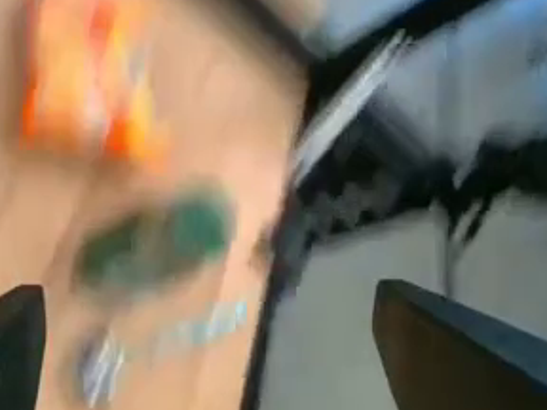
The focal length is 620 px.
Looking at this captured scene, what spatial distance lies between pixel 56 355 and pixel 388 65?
43.7cm

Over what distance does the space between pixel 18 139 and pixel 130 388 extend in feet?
0.60

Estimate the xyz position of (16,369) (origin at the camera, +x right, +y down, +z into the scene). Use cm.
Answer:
(-3.7, 2.4, 8.4)

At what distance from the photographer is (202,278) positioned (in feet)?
1.58

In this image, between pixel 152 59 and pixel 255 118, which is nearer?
pixel 152 59

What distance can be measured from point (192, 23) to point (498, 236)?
9.822 ft

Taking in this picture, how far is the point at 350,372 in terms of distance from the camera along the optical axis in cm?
202.8

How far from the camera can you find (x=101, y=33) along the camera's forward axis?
1.447ft

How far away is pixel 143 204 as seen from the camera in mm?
458

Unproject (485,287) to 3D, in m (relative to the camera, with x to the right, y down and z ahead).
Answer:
(0.926, 0.370, 3.010)

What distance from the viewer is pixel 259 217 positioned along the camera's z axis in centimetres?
55.9

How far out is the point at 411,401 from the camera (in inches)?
3.97

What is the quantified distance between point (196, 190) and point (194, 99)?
0.296 ft

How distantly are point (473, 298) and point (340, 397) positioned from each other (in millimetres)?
1143

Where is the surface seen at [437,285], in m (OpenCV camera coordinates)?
(0.644, 0.325, 2.673)

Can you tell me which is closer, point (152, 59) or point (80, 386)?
point (80, 386)

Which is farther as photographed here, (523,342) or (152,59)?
(152,59)

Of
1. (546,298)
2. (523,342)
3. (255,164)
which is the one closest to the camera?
(523,342)

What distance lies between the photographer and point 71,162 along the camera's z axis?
16.48 inches

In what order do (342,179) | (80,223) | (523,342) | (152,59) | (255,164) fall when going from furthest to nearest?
(342,179)
(255,164)
(152,59)
(80,223)
(523,342)

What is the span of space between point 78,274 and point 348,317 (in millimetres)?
1795

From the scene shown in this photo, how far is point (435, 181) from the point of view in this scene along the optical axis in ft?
2.65

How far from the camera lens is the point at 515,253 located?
340.6cm
